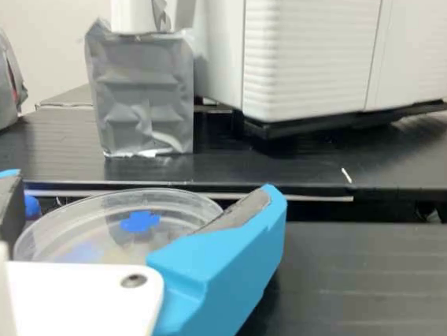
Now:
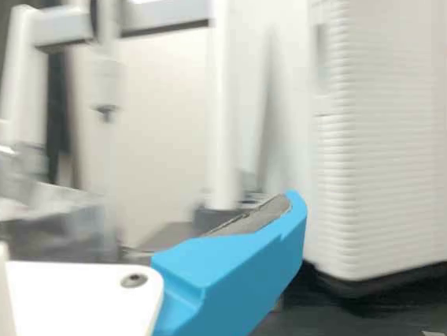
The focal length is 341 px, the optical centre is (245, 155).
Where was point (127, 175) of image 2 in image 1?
[48, 28]
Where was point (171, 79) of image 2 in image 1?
out of view
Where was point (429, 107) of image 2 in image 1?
out of view
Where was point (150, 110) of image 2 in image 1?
out of view
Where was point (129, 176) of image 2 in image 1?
[51, 29]
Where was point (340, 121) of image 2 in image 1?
out of view
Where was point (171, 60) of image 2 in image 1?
out of view
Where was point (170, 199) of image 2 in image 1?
hidden
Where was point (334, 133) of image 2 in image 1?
out of view
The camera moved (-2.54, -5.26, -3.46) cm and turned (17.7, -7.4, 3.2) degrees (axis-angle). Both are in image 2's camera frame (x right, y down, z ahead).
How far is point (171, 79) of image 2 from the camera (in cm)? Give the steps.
Same point in image 1: out of view, so can't triangulate
Depth ≈ 78.9 cm
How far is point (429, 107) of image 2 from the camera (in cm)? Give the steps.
Same point in image 1: out of view, so can't triangulate
Depth ≈ 31.7 cm
